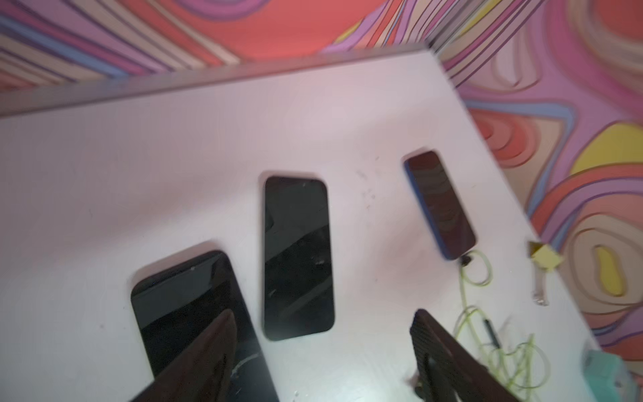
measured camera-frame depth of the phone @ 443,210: 32.7cm
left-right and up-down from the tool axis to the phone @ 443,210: right: 17.6cm, down: 7.5cm
